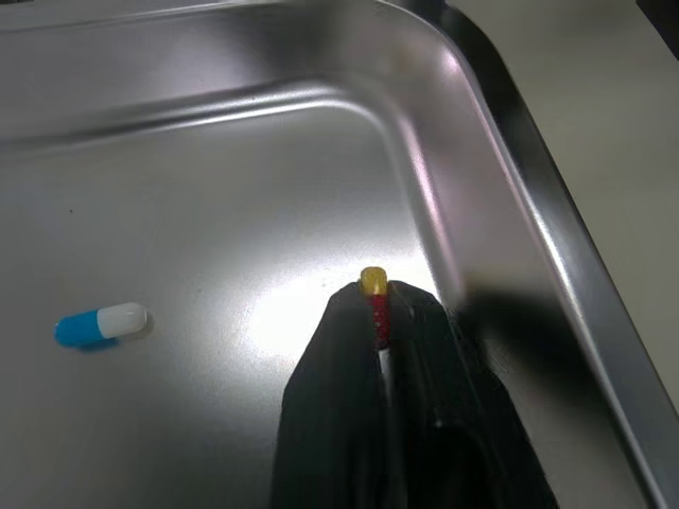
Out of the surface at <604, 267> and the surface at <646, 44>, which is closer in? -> surface at <604, 267>
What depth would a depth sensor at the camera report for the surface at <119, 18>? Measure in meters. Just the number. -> 0.110
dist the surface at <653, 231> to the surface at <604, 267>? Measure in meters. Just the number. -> 0.045
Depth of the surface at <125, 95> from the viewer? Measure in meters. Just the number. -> 0.122
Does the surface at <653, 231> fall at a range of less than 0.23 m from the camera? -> yes
